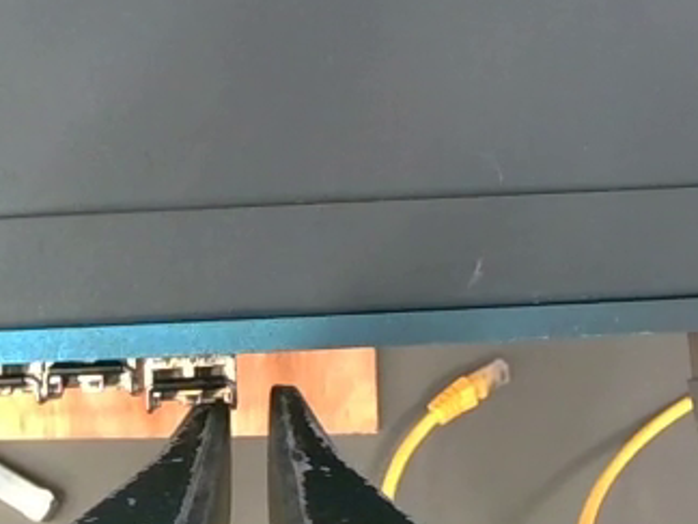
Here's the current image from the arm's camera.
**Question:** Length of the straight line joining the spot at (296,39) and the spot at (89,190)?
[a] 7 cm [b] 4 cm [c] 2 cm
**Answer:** [b] 4 cm

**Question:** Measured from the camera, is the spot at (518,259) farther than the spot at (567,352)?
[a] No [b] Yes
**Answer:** [a] No

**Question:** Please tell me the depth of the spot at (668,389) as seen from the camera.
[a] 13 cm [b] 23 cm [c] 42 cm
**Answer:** [c] 42 cm

